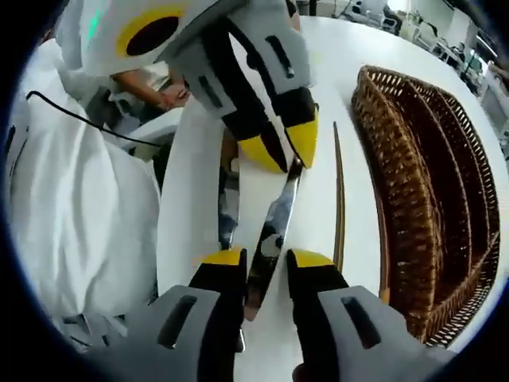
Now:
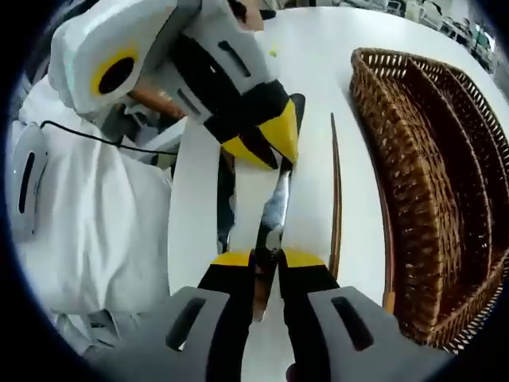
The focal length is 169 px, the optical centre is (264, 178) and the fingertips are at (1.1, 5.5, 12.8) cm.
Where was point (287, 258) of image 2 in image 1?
[297, 259]
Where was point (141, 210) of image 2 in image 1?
[124, 203]
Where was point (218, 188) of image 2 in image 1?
[219, 186]
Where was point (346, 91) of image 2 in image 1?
[347, 103]
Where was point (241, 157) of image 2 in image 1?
[252, 156]
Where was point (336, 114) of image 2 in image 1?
[339, 124]
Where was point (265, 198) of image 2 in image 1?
[270, 200]
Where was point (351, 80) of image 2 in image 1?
[354, 94]
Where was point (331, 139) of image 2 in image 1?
[334, 147]
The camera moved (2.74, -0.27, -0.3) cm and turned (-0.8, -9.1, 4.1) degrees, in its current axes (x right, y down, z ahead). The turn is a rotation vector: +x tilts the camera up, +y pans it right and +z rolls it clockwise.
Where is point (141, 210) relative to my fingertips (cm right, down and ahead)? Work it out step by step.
In image 1: (124, 203)
Lens distortion: too large to triangulate
Depth by eye: about 21.7 cm
Right of the camera: about -19.8 cm
Down from the camera: about 5.3 cm
Offset = (right, down, depth) - fingertips = (-19.8, 5.3, 21.7) - (1.1, 5.5, 12.8) = (-20.9, -0.2, 8.9) cm
Between the fingers? no
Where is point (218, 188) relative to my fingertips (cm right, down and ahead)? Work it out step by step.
In image 1: (219, 186)
Lens distortion: small
Without the rotation = (219, 186) rotated by (0.8, 9.1, -4.1) degrees = (247, 186)
Disparity in x = 247 - 218 = 29 px
Pixels from centre = 247 - 264 = -17 px
Depth = (focal length * move right - pixels from centre * move ahead) / disparity = (169 * 2.74 - (-17) * (-0.3)) / 29 = (463.06 - 5.1) / 29 = 457.96 / 29 = 15.8 cm
Right of the camera = (x - centre x) * depth / focal length = (218 - 264) * 15.8 / 169 = -4.3 cm
Down from the camera = (y - centre y) * depth / focal length = (188 - 178) * 15.8 / 169 = 0.9 cm
Offset = (right, down, depth) - fingertips = (-4.3, 0.9, 15.8) - (1.1, 5.5, 12.8) = (-5.4, -4.6, 3.0) cm
Between the fingers? no
